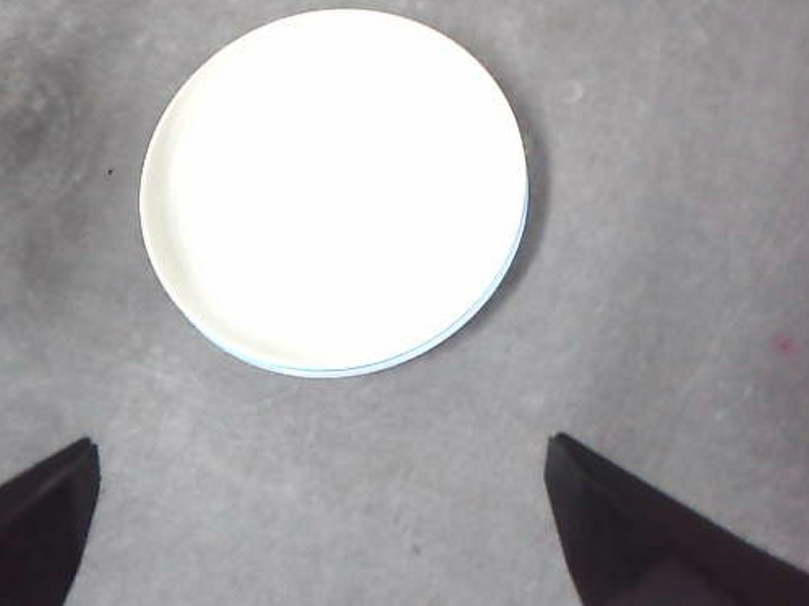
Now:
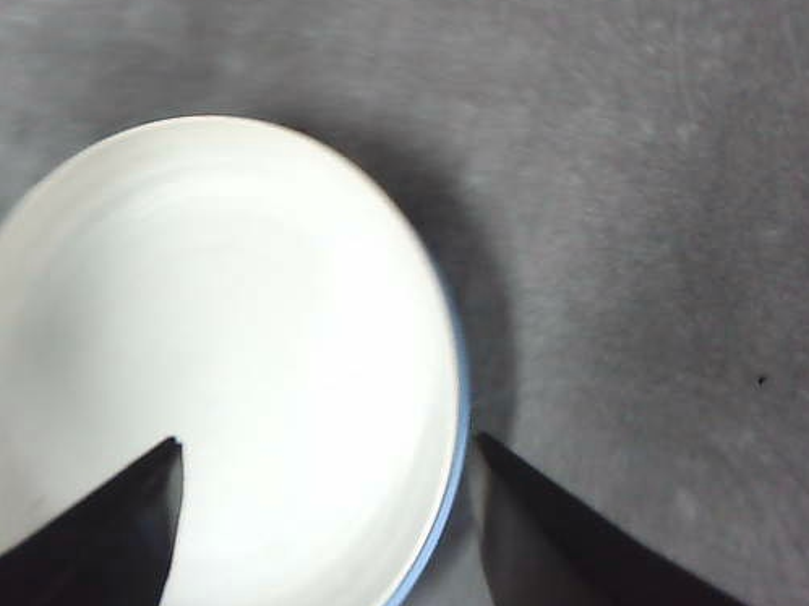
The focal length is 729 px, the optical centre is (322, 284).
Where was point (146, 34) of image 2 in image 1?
out of view
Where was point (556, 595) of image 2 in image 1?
on the gripper
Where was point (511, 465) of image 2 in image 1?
on the gripper
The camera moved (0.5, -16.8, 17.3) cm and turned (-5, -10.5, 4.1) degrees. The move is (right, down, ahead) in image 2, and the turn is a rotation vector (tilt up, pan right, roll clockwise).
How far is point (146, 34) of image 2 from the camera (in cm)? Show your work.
Same point in image 1: out of view, so can't triangulate
Depth: about 35.4 cm
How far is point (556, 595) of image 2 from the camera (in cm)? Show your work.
Same point in image 1: it moves with the camera, so can't triangulate
Depth: about 8.6 cm
